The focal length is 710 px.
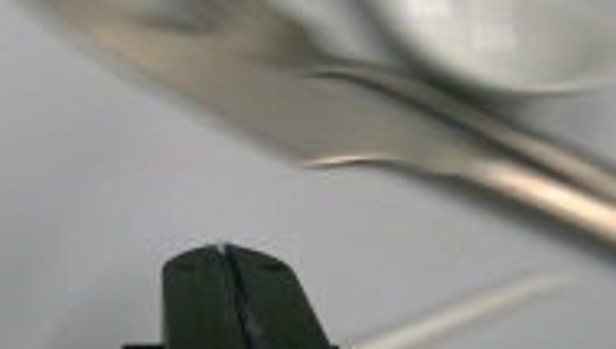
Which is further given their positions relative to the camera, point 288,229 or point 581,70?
point 581,70

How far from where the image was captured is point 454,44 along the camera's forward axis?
0.20m

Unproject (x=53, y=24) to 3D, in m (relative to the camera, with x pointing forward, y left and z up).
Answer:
(0.177, 0.065, 0.039)

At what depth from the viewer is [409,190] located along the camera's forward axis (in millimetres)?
176

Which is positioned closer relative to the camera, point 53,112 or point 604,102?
point 53,112

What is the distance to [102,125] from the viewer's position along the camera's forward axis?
0.16 meters

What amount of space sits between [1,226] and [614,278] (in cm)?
13.8

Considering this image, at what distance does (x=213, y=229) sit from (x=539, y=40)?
0.11 m

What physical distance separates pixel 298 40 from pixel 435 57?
0.04 meters

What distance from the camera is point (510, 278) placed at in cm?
16.9

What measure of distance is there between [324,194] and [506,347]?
0.168 ft

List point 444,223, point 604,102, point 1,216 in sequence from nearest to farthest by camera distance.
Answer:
point 1,216 < point 444,223 < point 604,102

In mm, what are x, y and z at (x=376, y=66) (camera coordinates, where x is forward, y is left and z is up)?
(192, -16, 27)

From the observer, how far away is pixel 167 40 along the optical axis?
0.18 meters

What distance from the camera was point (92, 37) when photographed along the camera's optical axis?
178mm

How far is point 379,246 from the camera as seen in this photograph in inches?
6.50

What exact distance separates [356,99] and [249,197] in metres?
0.04

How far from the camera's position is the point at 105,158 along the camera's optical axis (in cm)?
15.9

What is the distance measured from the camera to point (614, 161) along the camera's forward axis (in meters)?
0.20

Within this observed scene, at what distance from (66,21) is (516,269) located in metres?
0.12

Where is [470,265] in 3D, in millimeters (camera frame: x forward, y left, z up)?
(168, -36, -21)

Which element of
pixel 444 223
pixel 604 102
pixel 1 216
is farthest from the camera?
pixel 604 102

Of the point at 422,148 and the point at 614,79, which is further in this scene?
the point at 614,79
